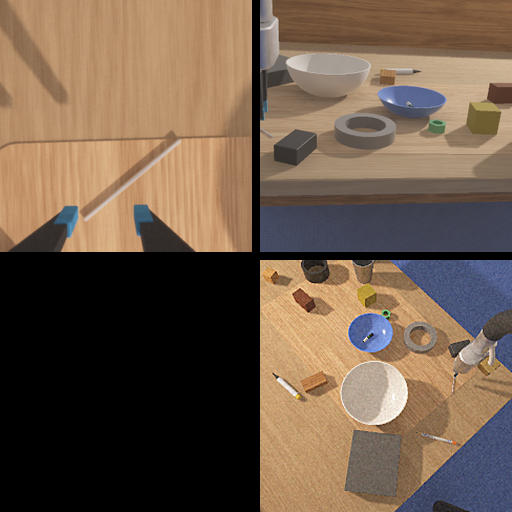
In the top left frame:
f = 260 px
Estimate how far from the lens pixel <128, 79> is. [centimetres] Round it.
I'd estimate 17 centimetres.

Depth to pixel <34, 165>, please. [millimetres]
Somewhere near 166 millimetres.

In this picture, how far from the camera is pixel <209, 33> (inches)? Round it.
Close to 7 inches.

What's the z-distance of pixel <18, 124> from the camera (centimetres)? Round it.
It's about 17 centimetres away.

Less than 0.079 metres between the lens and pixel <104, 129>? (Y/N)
N.

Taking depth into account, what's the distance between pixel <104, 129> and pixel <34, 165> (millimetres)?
roughly 51 millimetres

